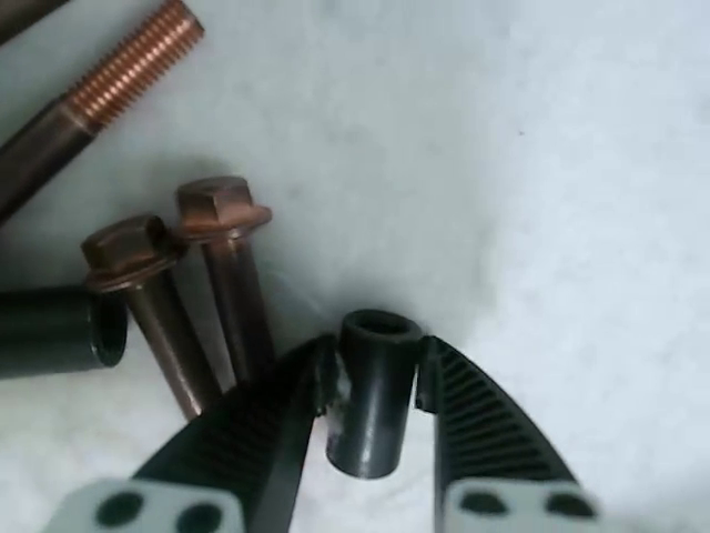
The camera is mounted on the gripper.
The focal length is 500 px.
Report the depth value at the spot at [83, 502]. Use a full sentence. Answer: Seen from the camera, the spot at [83, 502] lies at a depth of 0.073 m.
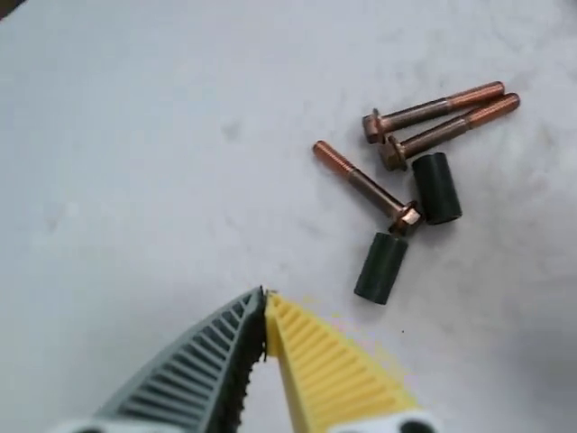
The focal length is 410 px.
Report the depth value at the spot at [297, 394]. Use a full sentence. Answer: Seen from the camera, the spot at [297, 394] lies at a depth of 0.087 m.
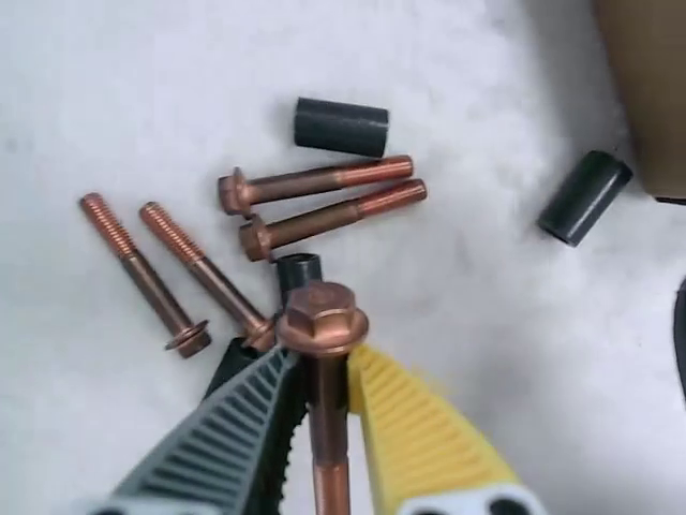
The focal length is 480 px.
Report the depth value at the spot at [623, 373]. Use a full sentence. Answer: Seen from the camera, the spot at [623, 373] lies at a depth of 0.214 m.
